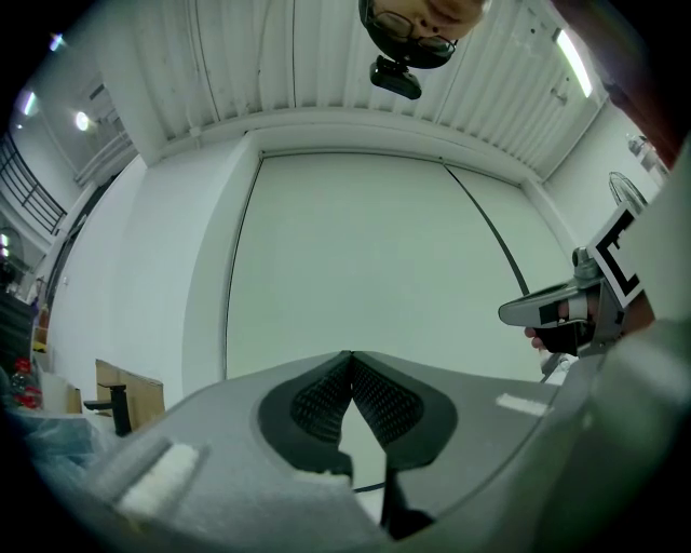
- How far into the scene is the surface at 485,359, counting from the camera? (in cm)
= 57.1
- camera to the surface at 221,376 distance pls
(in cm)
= 46.3
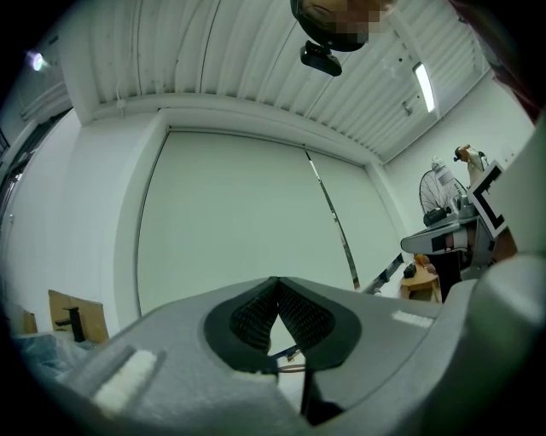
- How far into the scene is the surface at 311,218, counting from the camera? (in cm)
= 116.2
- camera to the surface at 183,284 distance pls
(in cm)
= 60.3
